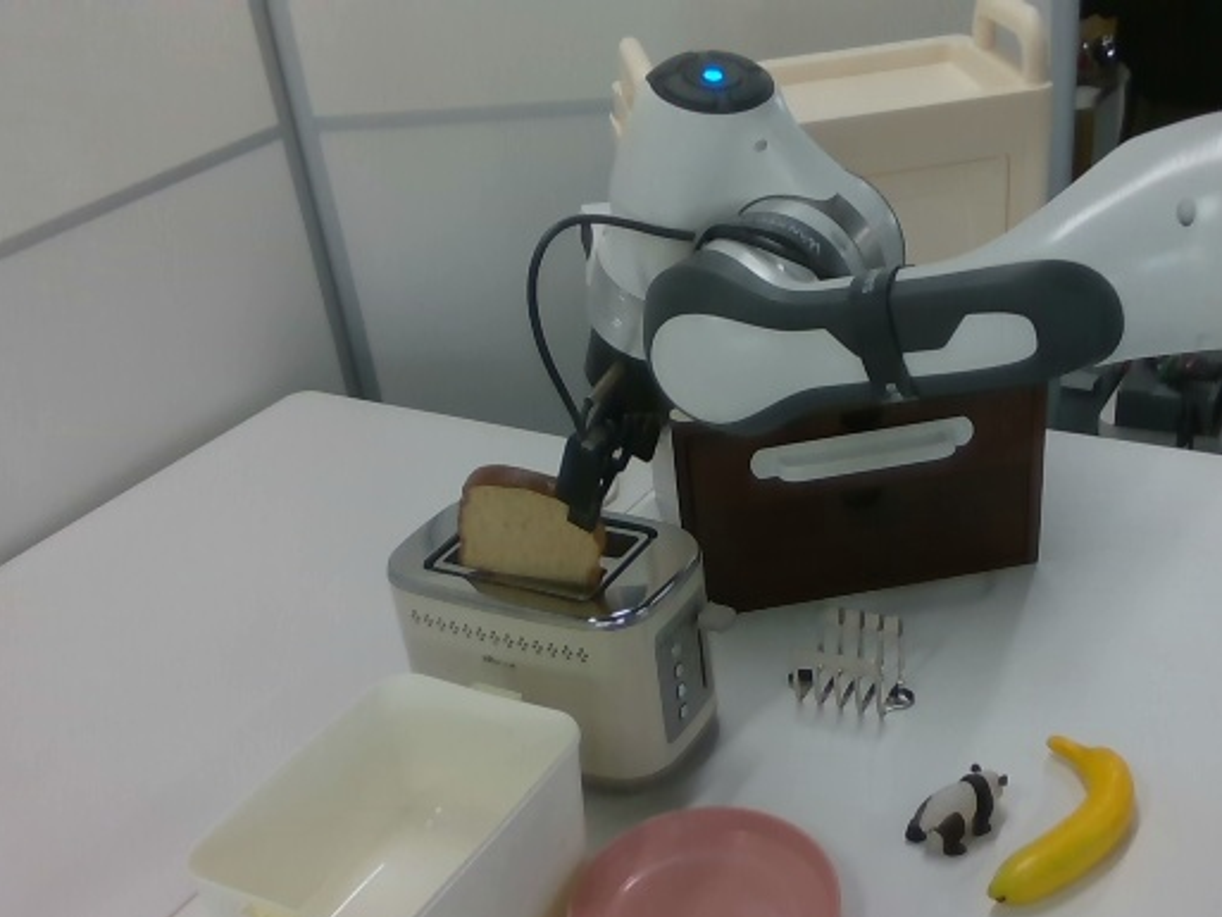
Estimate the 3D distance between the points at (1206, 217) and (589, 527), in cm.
51.1
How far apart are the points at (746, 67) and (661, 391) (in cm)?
21.7
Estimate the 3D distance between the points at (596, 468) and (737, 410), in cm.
20.5
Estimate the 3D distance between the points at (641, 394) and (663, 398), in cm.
1.6
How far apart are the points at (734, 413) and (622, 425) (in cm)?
20.5
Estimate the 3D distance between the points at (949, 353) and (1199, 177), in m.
0.14
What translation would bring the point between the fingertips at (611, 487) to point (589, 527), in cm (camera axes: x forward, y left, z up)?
-3.2, 1.3, -3.1
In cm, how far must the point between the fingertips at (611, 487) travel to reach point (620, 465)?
7.9
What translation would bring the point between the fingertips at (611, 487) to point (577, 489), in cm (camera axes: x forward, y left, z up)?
-8.1, 1.7, -0.6
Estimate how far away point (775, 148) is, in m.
0.80
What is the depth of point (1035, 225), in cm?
68.6
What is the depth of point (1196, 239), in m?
0.65
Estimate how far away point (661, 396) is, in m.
0.95
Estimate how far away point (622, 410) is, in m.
0.96
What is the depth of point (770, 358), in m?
0.74
